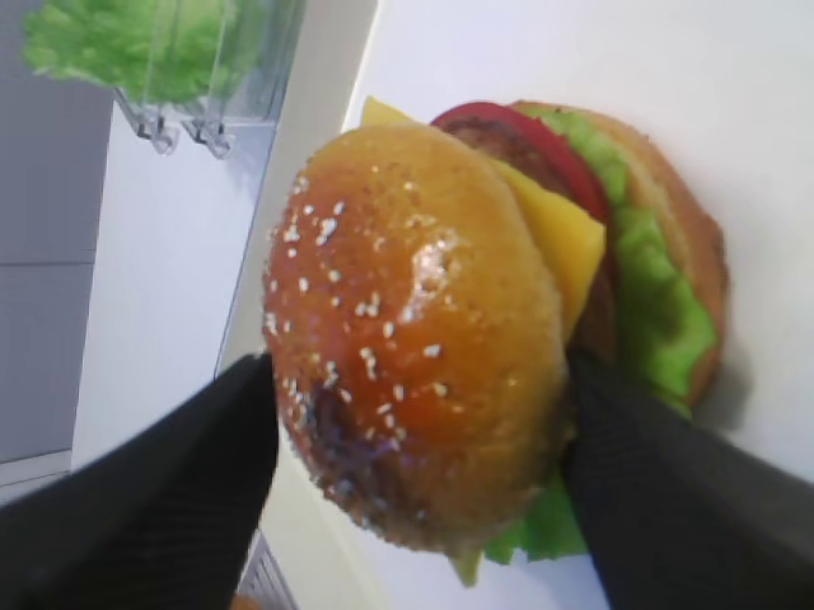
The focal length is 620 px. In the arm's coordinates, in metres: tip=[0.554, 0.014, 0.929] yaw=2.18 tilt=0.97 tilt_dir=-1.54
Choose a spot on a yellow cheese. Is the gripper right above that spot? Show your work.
Yellow cheese: pixel (560, 243)
Going straight down, the gripper lands at: (413, 420)
Gap right in the picture ≈ 0.030 m
Gap up in the picture ≈ 0.031 m
Picture right, in the arm's axes = (cos(yaw), sin(yaw)) = (cos(2.18), sin(2.18)) = (-0.572, 0.820)
Picture up, in the arm's axes = (-sin(yaw), cos(yaw)) = (-0.820, -0.572)
Move = gap right × picture right + gap up × picture up = 0.030 × (-0.572, 0.820) + 0.031 × (-0.820, -0.572) = (-0.043, 0.007) m
Goal = tip + move = (0.554, 0.014) + (-0.043, 0.007) = (0.511, 0.021) m
Distance to move = √((-0.043)² + 0.007²) = 0.044 m
Lined up (within 0.02 m)? 0.044 ≥ 0.02, so no
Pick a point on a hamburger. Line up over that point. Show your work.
Hamburger: pixel (420, 345)
Going straight down, the gripper lands at: (413, 420)
Gap right in the picture ≈ 0.025 m
Gap up in the picture ≈ 0.015 m
Picture right, in the arm's axes = (cos(yaw), sin(yaw)) = (cos(2.18), sin(2.18)) = (-0.572, 0.820)
Picture up, in the arm's axes = (-sin(yaw), cos(yaw)) = (-0.820, -0.572)
Move = gap right × picture right + gap up × picture up = 0.025 × (-0.572, 0.820) + 0.015 × (-0.820, -0.572) = (-0.027, 0.012) m
Goal = tip + move = (0.554, 0.014) + (-0.027, 0.012) = (0.527, 0.026) m
Distance to move = √((-0.027)² + 0.012²) = 0.030 m
Lined up to begin with (within 0.02 m)? 0.030 ≥ 0.02, so no
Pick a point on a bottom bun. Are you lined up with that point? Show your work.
Bottom bun: pixel (693, 229)
Going straight down, the gripper lands at: (413, 420)
Gap right in the picture ≈ 0.030 m
Gap up in the picture ≈ 0.038 m
Picture right, in the arm's axes = (cos(yaw), sin(yaw)) = (cos(2.18), sin(2.18)) = (-0.572, 0.820)
Picture up, in the arm's axes = (-sin(yaw), cos(yaw)) = (-0.820, -0.572)
Move = gap right × picture right + gap up × picture up = 0.030 × (-0.572, 0.820) + 0.038 × (-0.820, -0.572) = (-0.048, 0.003) m
Goal = tip + move = (0.554, 0.014) + (-0.048, 0.003) = (0.506, 0.017) m
Distance to move = √((-0.048)² + 0.003²) = 0.048 m
Lined up (within 0.02 m)? 0.048 ≥ 0.02, so no
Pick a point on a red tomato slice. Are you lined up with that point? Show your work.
Red tomato slice: pixel (534, 141)
Going straight down, the gripper lands at: (413, 420)
Gap right in the picture ≈ 0.014 m
Gap up in the picture ≈ 0.056 m
Picture right, in the arm's axes = (cos(yaw), sin(yaw)) = (cos(2.18), sin(2.18)) = (-0.572, 0.820)
Picture up, in the arm's axes = (-sin(yaw), cos(yaw)) = (-0.820, -0.572)
Move = gap right × picture right + gap up × picture up = 0.014 × (-0.572, 0.820) + 0.056 × (-0.820, -0.572) = (-0.054, -0.021) m
Goal = tip + move = (0.554, 0.014) + (-0.054, -0.021) = (0.500, -0.007) m
Distance to move = √((-0.054)² + (-0.021)²) = 0.058 m
Lined up (within 0.02 m)? 0.058 ≥ 0.02, so no
